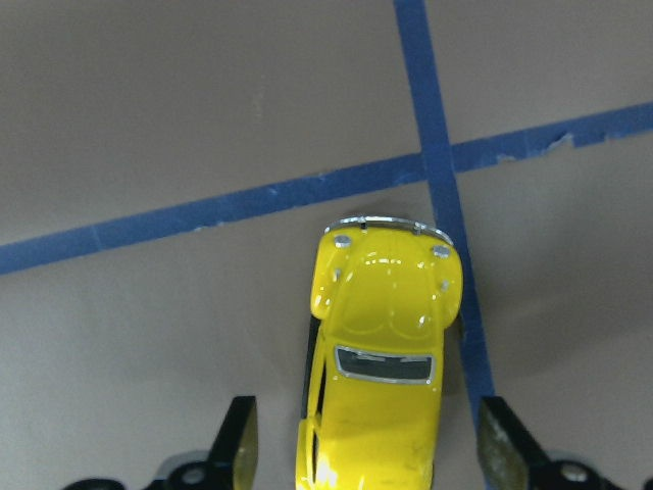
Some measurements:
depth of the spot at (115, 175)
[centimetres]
16.3 cm
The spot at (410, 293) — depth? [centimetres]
14.3 cm
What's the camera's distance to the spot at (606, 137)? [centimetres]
16.3 cm
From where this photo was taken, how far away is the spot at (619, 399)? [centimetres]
17.8 cm
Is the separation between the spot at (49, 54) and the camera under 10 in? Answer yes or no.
Yes
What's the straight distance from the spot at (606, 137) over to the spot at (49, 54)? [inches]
7.5 in
